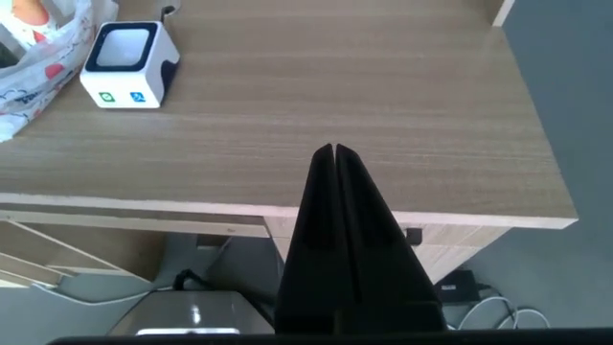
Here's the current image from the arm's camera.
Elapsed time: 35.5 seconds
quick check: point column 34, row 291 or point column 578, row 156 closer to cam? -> Point column 34, row 291
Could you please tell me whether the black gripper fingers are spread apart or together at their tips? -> Nearly together
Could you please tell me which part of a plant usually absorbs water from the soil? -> The roots usually absorb water from the soil.
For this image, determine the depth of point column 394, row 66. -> 48.5 cm
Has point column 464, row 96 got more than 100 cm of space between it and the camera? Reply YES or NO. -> NO
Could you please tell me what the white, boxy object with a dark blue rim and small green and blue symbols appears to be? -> It appears to be a small payment code scanner.
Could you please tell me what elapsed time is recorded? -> 35.5 seconds
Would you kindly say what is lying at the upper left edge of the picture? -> It is a white plastic bag with a colourful printed pattern and some items inside.
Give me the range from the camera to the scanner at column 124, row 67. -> 41.6 cm
